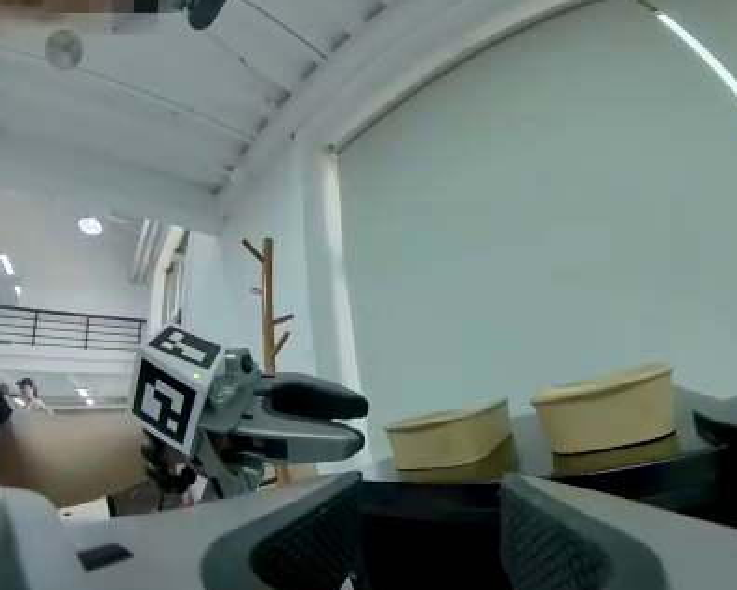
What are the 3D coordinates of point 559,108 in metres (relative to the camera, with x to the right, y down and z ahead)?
(0.617, -0.689, 0.772)

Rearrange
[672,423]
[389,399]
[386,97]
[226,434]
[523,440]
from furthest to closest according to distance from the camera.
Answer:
1. [386,97]
2. [389,399]
3. [523,440]
4. [226,434]
5. [672,423]

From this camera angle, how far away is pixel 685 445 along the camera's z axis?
0.258 feet

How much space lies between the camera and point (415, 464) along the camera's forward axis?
0.23 meters

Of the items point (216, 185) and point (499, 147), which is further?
point (216, 185)

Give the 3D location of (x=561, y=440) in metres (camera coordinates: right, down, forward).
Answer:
(0.138, 0.105, 0.155)

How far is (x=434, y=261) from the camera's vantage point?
1011 millimetres

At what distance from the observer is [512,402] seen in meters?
0.72

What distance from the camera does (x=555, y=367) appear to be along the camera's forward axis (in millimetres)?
654

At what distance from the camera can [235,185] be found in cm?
201.8

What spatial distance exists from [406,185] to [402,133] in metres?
0.31

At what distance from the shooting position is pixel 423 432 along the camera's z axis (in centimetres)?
23.7

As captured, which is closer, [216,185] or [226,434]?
[226,434]

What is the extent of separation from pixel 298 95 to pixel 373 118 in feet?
1.61

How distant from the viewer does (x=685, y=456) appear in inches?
2.81

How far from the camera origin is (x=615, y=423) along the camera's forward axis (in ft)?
0.42

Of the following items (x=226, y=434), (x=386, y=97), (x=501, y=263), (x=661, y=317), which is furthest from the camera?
(x=386, y=97)

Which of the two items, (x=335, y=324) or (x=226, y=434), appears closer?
(x=226, y=434)

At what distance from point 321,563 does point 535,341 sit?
0.82 meters

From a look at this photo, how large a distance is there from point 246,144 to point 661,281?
2363 mm

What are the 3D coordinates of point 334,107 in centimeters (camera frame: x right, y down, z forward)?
(-22.1, -102.5, 146.5)

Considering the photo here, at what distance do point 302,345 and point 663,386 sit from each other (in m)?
1.14

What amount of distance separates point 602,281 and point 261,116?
2.06 metres
